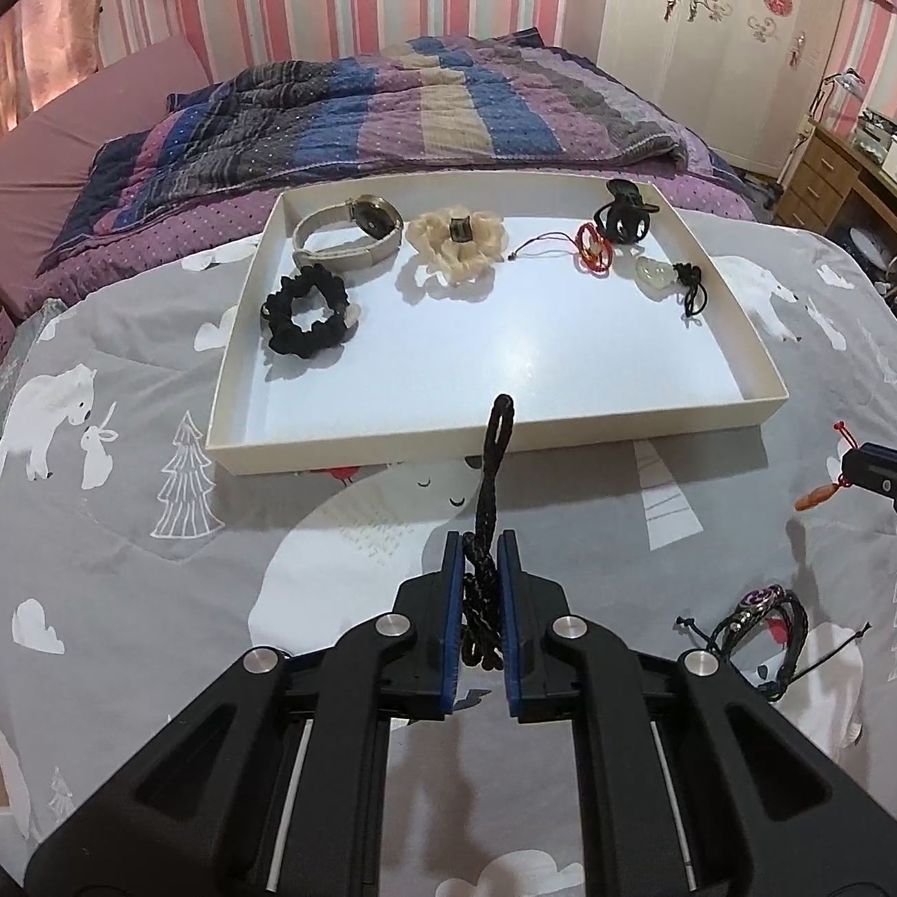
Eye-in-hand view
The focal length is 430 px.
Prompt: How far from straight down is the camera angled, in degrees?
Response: 26

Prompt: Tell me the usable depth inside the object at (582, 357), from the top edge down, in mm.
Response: 32

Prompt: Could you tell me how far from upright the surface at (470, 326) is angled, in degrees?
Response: 89

